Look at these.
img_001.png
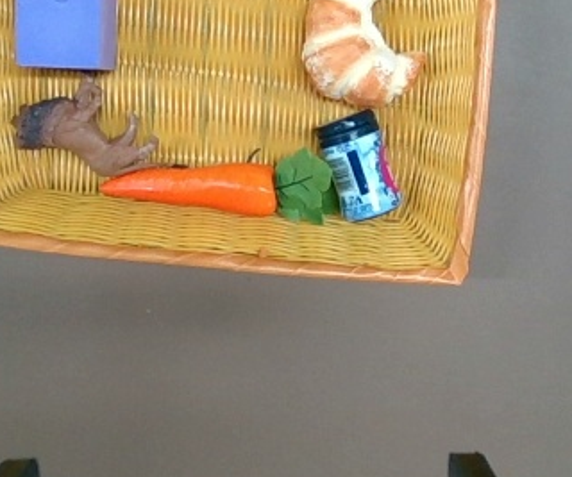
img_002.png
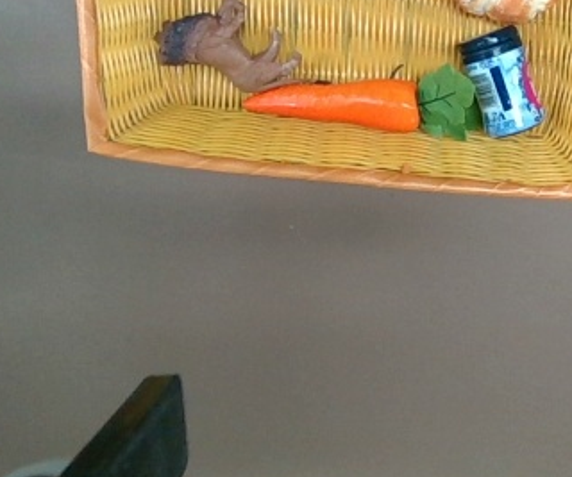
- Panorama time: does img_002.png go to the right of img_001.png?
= no
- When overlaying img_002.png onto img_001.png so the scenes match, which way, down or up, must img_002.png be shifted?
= down
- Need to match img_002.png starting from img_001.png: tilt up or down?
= down
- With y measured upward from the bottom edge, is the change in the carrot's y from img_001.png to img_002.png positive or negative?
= positive
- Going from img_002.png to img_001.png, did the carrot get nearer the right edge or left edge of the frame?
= left edge
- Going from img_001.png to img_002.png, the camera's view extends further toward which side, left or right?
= left
